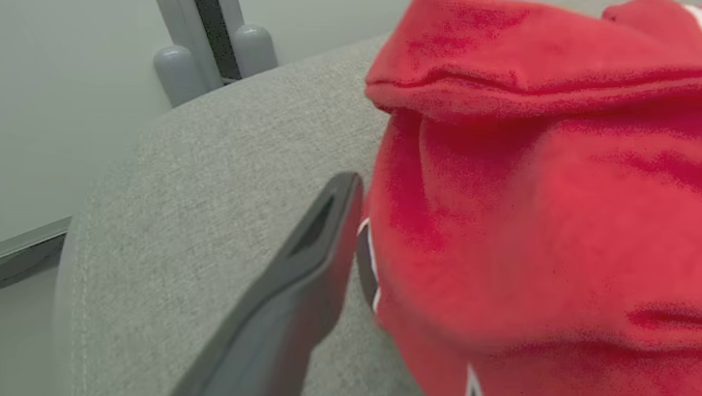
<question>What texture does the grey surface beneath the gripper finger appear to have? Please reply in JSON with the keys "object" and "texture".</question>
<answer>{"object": "grey surface", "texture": "woven, speckled fabric"}</answer>
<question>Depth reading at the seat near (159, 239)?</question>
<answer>approximately 22.3cm</answer>
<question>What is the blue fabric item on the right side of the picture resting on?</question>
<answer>The fabric is red, not blue; it rests on a grey surface.</answer>
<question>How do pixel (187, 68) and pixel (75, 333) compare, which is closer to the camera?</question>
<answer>pixel (75, 333)</answer>
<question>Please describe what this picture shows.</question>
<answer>A dark gripper finger reaches towards a bundled red cloth item with some white details, which lies on a grey, rounded, fabric-like surface.</answer>
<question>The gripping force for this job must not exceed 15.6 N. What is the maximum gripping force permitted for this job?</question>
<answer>15.6 N</answer>
